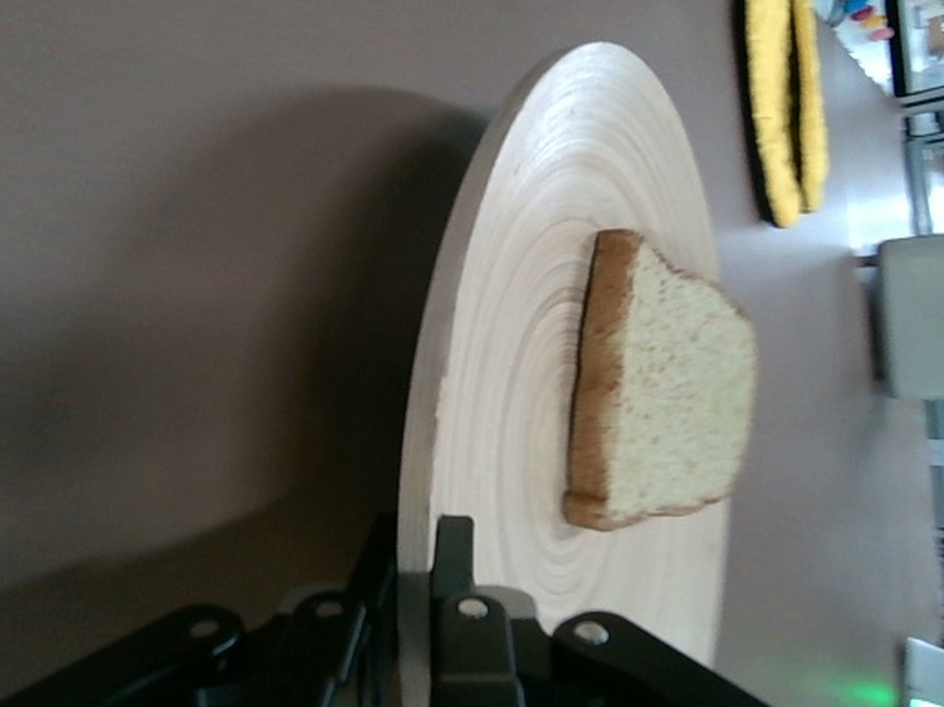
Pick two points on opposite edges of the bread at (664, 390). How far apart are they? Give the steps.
True size ≈ 9.7 cm
Edge pixels: (649, 515), (679, 272)
Size in pixels = √((679 − 649)² + (515 − 272)²) = 245 px
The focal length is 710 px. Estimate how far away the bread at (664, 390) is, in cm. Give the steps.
Distance from the camera = focal length × true size / size in pixels = 710 × 9.7 / 245 = 28.1 cm
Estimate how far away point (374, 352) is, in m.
0.23
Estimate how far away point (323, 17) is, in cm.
22.5
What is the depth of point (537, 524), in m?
0.25
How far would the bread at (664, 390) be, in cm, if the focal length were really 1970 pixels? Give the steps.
Distance from the camera = focal length × true size / size in pixels = 1970 × 9.7 / 245 = 78.0 cm
